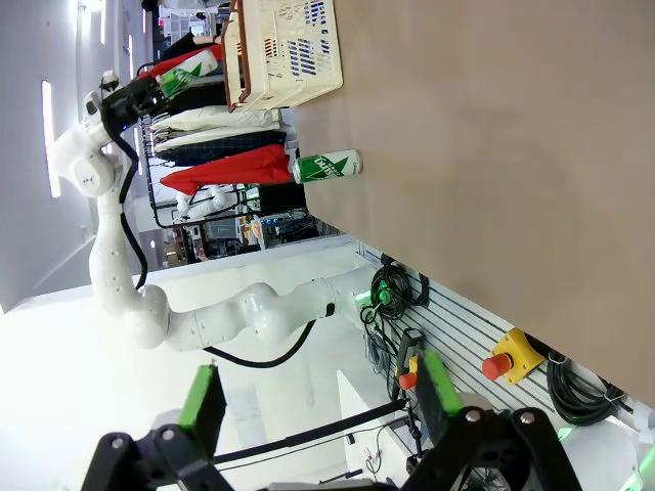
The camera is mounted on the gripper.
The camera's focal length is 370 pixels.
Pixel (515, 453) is 24.4 centimeters above the table.
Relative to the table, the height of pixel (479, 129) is 0.0 centimeters.
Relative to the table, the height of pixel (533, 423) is 23.5 centimeters.
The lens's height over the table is 32.2 centimeters.
